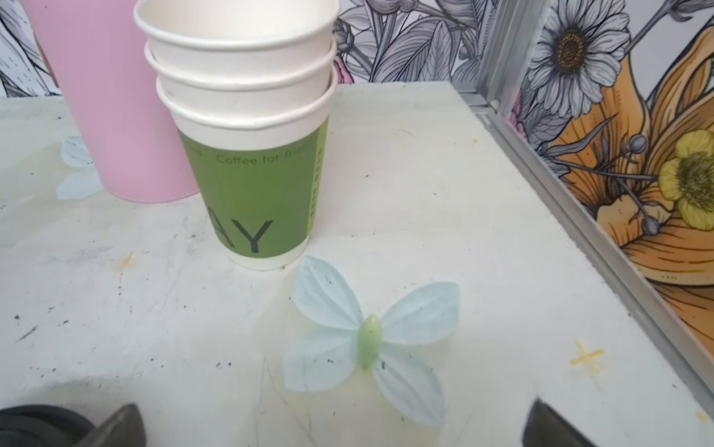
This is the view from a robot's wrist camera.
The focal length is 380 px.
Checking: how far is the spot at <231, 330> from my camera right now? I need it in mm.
About 215 mm.

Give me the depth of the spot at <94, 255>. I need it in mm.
Roughly 239 mm.

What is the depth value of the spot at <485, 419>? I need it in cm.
It's about 19.9 cm away.

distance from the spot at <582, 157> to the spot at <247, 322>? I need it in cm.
Looks like 34.9 cm.

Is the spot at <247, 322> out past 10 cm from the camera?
Yes

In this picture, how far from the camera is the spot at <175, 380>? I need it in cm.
Somewhere near 19.4 cm.

